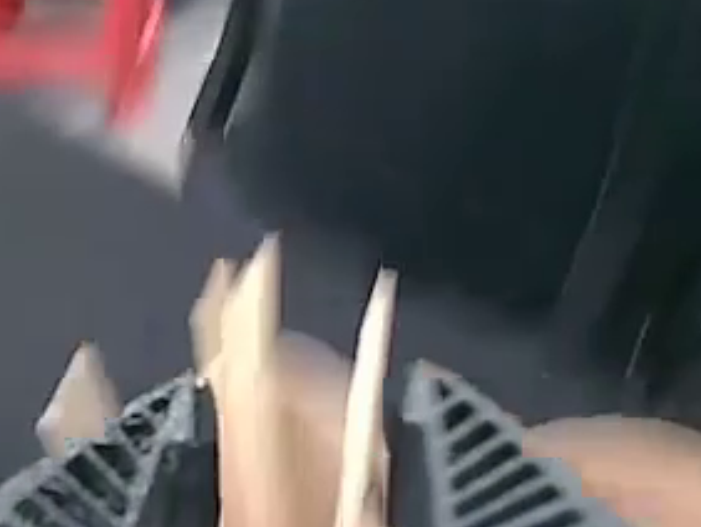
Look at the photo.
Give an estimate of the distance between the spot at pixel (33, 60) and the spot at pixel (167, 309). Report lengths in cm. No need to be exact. ~116cm
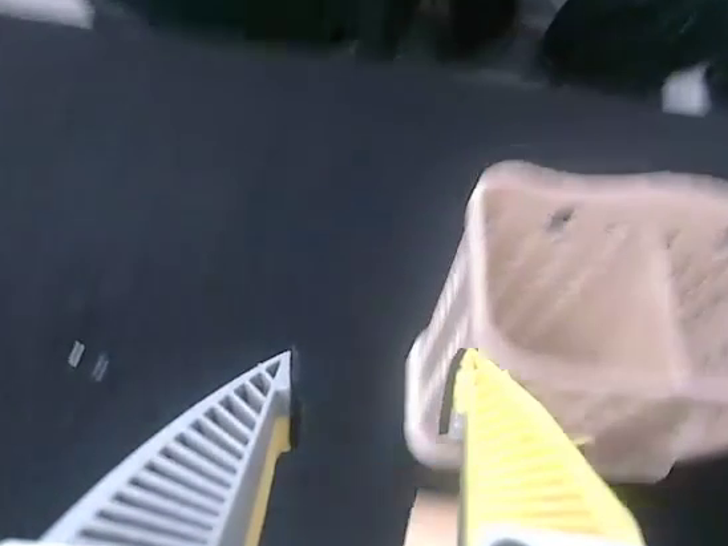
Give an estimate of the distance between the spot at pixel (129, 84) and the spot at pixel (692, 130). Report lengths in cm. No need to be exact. ~39cm
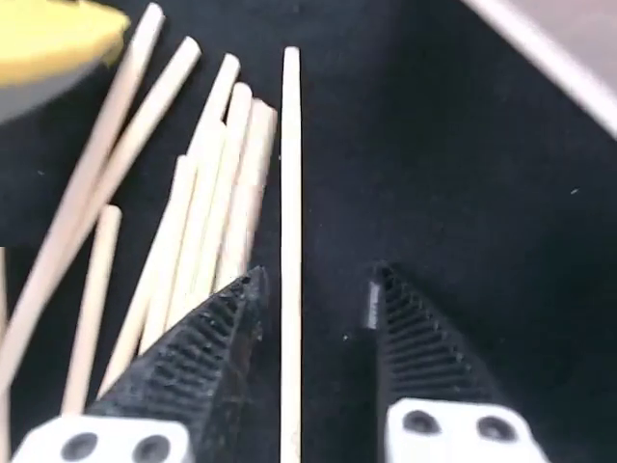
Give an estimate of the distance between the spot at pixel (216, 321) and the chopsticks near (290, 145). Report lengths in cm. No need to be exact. ~6cm
